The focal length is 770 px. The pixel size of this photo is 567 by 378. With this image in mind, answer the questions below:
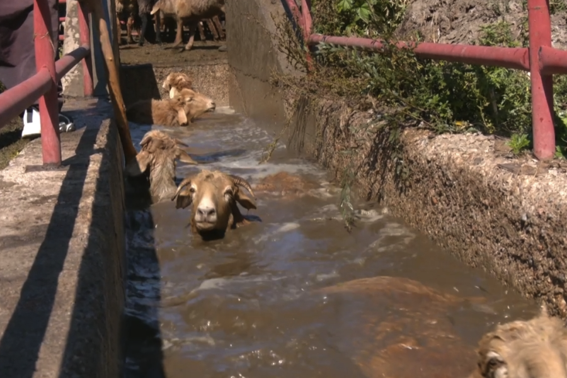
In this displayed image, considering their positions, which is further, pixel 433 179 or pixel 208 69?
pixel 208 69

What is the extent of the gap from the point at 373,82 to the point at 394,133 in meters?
0.74

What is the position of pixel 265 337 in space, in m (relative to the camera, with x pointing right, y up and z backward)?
(-0.09, -0.75, -3.92)

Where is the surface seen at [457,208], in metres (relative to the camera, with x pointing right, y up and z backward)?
(1.01, -0.11, -4.49)

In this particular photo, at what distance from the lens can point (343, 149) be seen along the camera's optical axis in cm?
664

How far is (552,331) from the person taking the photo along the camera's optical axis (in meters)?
2.78

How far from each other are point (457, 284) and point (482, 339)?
1.21m

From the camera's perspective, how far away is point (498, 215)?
398cm

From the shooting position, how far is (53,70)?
461cm

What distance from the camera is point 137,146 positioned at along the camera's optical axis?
387 inches

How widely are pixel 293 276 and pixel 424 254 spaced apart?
83cm

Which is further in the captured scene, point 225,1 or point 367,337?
point 225,1

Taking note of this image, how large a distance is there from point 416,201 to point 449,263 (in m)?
0.64

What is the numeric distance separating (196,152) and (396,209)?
4261 mm

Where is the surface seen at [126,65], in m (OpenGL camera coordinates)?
(-2.68, 2.12, -13.29)

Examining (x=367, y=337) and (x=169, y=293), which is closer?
(x=367, y=337)

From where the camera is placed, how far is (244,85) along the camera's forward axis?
1149 centimetres

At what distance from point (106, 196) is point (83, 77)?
5.33 meters

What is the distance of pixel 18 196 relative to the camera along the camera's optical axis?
13.1ft

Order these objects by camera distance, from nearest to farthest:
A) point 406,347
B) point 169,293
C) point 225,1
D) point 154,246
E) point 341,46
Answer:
point 406,347 → point 169,293 → point 154,246 → point 341,46 → point 225,1

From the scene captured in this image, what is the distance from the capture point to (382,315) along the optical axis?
4.04 meters

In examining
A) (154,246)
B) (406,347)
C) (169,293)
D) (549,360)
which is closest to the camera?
(549,360)

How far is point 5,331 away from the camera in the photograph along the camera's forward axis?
8.30 feet
